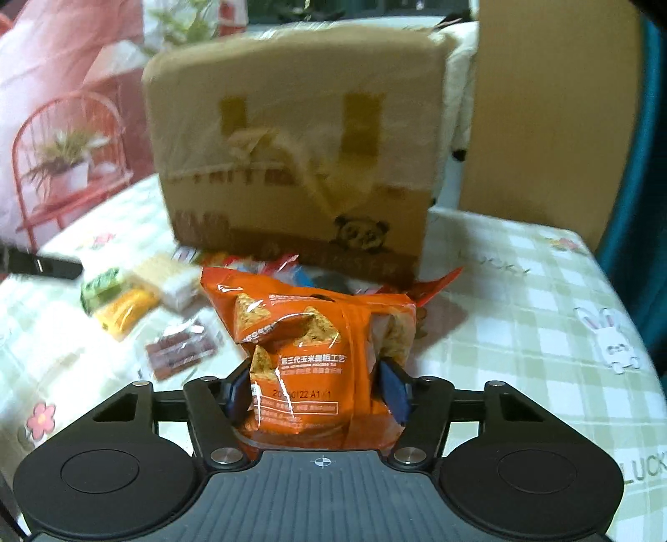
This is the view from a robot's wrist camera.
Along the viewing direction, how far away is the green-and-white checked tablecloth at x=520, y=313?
About 25.7 centimeters
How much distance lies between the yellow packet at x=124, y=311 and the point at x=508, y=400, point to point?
About 30.2 centimeters
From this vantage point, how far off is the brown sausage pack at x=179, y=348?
About 23.1 centimeters
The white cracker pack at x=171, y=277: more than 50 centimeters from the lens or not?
No
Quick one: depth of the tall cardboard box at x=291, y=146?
About 23.6 centimeters
